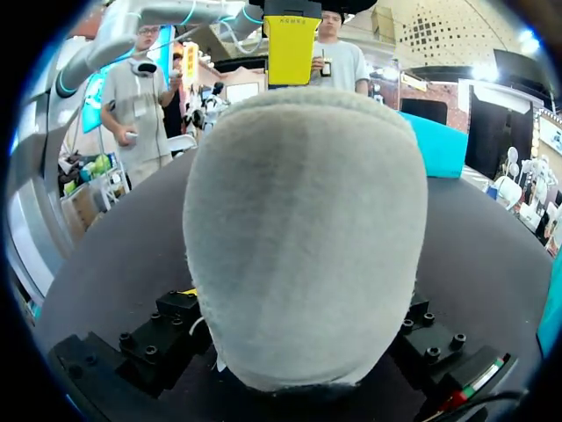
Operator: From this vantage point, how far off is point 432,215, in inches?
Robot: The depth is 8 inches.
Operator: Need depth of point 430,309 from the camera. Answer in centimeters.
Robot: About 10 centimeters from the camera.
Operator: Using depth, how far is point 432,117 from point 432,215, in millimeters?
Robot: I get 6770 millimeters.
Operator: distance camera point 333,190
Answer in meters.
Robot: I'd estimate 0.04 meters.
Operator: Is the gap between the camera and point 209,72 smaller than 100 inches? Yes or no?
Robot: no
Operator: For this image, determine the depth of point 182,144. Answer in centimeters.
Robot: Point 182,144 sits about 161 centimeters away.
